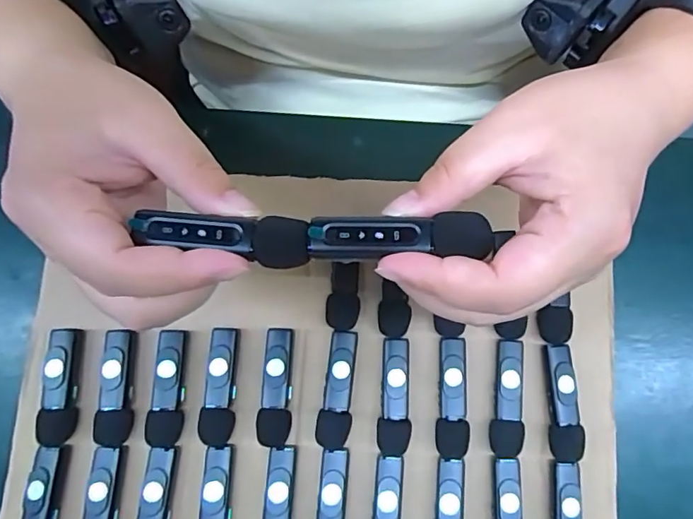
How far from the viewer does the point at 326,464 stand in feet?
0.934

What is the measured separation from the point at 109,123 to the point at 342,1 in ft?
0.384

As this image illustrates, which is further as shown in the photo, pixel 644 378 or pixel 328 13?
pixel 644 378

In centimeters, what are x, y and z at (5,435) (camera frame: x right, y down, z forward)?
(-19.5, 10.2, 31.7)

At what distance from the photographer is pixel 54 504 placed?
300 millimetres

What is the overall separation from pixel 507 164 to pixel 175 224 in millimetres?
123

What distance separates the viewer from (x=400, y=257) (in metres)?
0.174

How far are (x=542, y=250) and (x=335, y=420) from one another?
0.582 feet

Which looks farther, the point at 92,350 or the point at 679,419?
the point at 92,350

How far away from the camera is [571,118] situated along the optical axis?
163 mm

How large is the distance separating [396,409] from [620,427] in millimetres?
134

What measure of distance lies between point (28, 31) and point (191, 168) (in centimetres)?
10.9

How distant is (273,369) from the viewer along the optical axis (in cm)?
29.3

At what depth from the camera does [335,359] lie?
29.1 centimetres

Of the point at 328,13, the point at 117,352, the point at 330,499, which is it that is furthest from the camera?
the point at 117,352

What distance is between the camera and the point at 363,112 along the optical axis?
1.217ft

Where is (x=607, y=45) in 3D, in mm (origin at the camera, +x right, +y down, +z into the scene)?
(133, -109, 240)

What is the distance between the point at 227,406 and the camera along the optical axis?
0.973ft

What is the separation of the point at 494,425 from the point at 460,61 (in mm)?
223

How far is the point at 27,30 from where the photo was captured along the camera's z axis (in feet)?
0.779

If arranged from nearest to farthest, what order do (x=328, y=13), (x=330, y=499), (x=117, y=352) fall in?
1. (x=328, y=13)
2. (x=330, y=499)
3. (x=117, y=352)

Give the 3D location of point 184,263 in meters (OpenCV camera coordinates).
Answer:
(-0.055, 0.001, 0.181)
